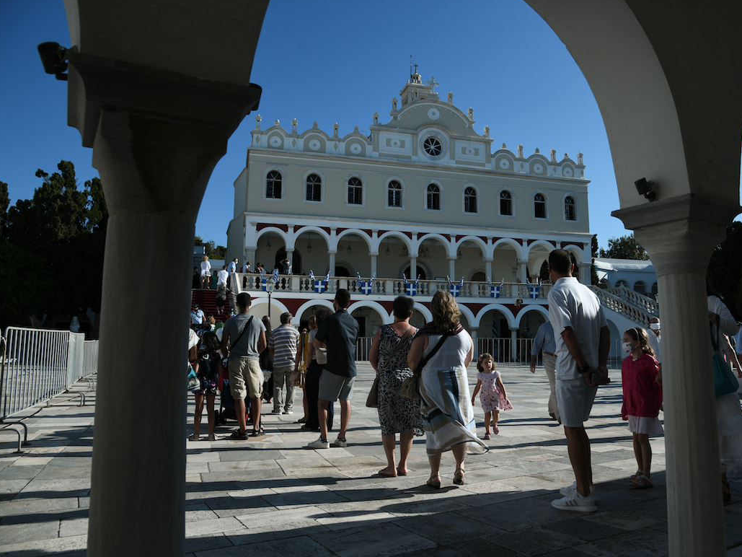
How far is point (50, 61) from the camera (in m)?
2.238
